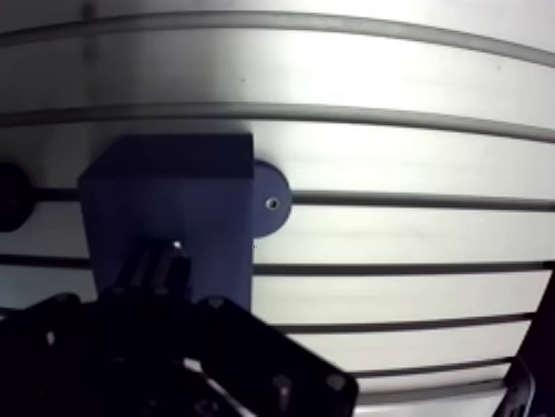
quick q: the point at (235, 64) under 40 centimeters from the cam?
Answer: yes
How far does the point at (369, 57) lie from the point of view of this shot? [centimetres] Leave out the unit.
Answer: 21.5
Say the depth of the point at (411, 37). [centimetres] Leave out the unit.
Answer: 21.7
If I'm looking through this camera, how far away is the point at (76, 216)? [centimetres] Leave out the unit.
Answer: 24.6
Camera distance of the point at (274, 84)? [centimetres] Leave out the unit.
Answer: 21.9
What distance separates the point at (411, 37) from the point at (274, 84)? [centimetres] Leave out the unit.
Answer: 8.4
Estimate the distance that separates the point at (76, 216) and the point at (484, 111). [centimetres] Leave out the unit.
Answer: 25.9
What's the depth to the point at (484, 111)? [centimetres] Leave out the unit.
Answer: 23.0
